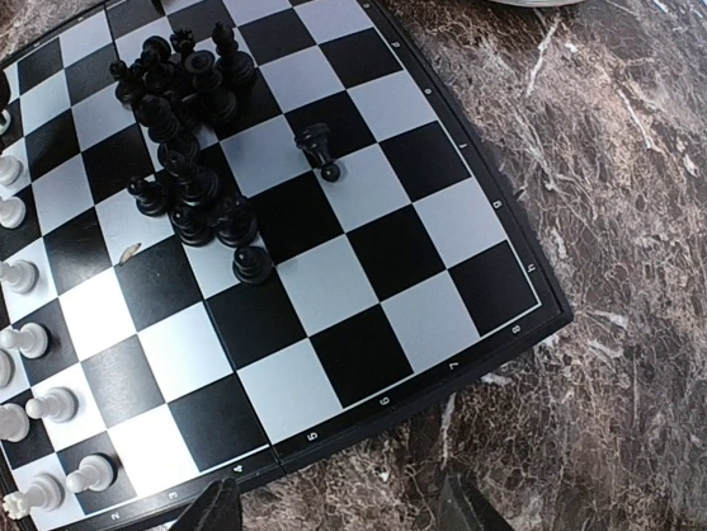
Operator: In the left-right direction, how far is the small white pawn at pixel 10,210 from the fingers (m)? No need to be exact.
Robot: left by 0.16 m
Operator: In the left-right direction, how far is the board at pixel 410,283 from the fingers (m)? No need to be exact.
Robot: right by 0.03 m
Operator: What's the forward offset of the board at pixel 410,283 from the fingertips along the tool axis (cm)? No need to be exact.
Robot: approximately 9 cm
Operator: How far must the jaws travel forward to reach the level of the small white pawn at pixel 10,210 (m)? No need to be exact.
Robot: approximately 0.10 m
